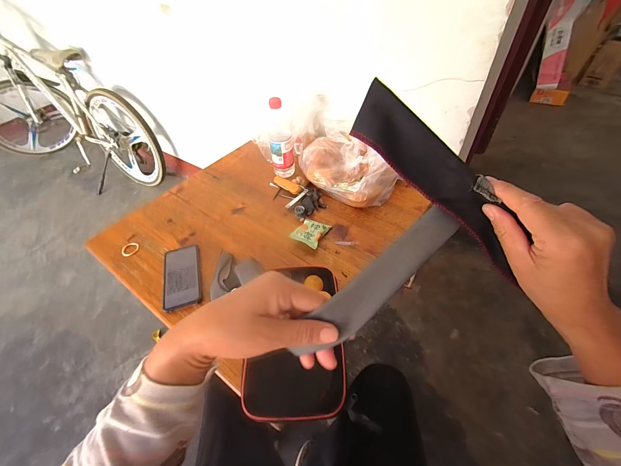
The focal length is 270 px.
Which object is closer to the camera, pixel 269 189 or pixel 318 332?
pixel 318 332

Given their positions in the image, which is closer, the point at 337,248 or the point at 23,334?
the point at 337,248

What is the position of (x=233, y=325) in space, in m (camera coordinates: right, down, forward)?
(-0.062, 0.074, 0.221)

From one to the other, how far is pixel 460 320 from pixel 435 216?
1.00 meters

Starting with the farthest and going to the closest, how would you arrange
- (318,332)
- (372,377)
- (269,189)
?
(269,189)
(372,377)
(318,332)

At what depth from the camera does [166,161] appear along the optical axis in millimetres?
1727

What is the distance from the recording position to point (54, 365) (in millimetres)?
1097

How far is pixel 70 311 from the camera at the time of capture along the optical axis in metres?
1.20

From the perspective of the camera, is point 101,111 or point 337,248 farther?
point 101,111

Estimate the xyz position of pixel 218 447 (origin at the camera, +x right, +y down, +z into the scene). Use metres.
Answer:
(-0.153, 0.358, 0.459)

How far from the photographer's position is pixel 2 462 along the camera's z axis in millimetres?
918

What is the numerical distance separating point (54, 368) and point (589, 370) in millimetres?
1580

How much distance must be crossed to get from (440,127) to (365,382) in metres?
0.64

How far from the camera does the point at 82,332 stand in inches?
46.21

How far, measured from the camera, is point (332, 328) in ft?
0.77

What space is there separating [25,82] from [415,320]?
111.54 inches

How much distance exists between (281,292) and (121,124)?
206.9 centimetres

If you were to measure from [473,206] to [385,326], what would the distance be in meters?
0.92

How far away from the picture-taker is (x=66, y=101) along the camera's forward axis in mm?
1932

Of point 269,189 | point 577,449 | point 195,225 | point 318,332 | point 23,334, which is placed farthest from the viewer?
point 23,334

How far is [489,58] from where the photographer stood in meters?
0.54

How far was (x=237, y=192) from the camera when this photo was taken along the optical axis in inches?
32.05

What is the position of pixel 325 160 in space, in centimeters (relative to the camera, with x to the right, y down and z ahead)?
(4.2, -21.0, 79.6)
